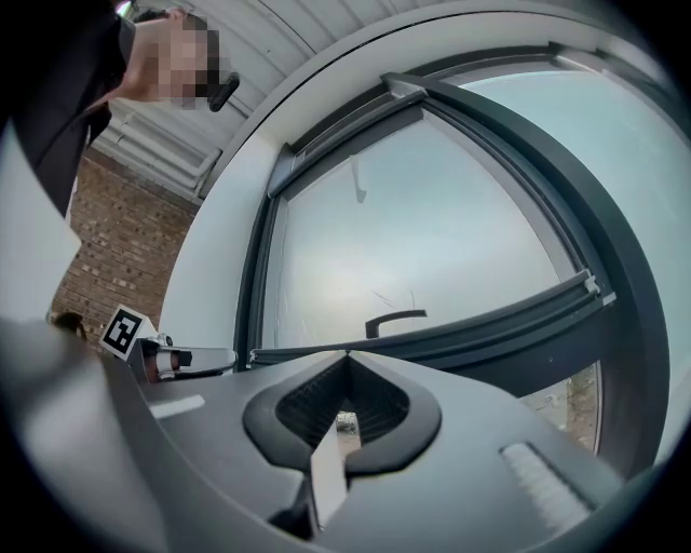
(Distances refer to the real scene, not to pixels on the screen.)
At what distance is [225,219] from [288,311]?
0.458 m

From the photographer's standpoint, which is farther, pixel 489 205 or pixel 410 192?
pixel 410 192

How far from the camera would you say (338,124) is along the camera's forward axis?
3.046 feet

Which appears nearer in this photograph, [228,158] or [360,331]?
[360,331]

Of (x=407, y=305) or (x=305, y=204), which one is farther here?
(x=305, y=204)

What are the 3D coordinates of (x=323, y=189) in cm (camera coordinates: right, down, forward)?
(-10.7, -34.2, 63.6)

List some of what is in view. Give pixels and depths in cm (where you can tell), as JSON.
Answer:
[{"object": "small dark lever-shaped handle", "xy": [374, 326], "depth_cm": 31.5}, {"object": "red brick wall", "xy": [113, 254]}, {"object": "pale frosted window screen", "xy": [433, 238]}]

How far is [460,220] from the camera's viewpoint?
300 millimetres

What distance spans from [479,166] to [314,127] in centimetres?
120.8

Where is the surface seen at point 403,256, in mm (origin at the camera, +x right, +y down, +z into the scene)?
(121, -33, 350)

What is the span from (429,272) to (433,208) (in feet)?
0.518

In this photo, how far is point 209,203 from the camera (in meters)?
0.499

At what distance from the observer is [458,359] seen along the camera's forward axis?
0.182 meters

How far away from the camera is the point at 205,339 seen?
1.249ft

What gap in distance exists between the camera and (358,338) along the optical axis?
344 millimetres

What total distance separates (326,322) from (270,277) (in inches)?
12.17

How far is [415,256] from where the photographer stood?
1.102 feet

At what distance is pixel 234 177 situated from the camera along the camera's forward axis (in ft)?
2.058
